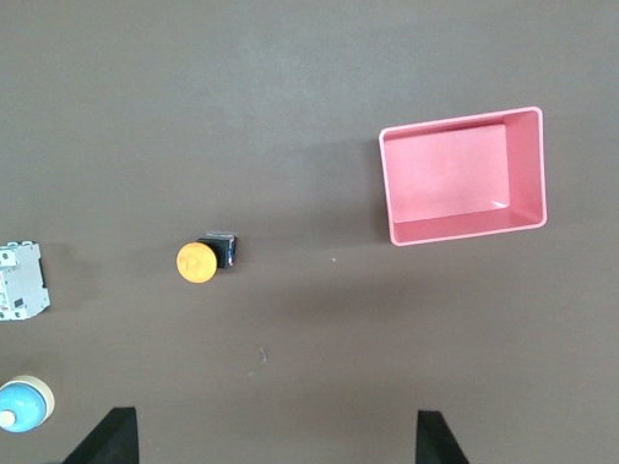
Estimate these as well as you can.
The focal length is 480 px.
Query: Give me the depth of the spot at column 519, row 388. Reply in plain English.
Result: Its depth is about 53.5 centimetres.
Query: distance from camera to the spot at column 326, row 410? Reply in plain English.
Result: Somewhere near 55.0 centimetres.
Query: What is the direct line distance between the spot at column 450, row 165 and the spot at column 129, row 348? Reply in plain English.
Result: Best guess: 41.5 centimetres.
Query: What's the range from the camera to the spot at column 74, row 381? Reply in plain English.
Result: About 55.8 centimetres.
Query: Is the spot at column 450, row 165 in excess of 94 centimetres from the lens?
Result: Nope
Query: Estimate the distance from the camera to the spot at column 509, row 289. Reply in plain English.
Result: It's roughly 51.6 centimetres from the lens.
Query: If I'm looking through this camera, how far away is the spot at column 468, row 263? Reply in plain English.
Result: 51.3 centimetres from the camera.
Query: Determine whether the spot at column 129, row 348 is positioned at a distance of less than 30 centimetres from the camera.
Result: Nope
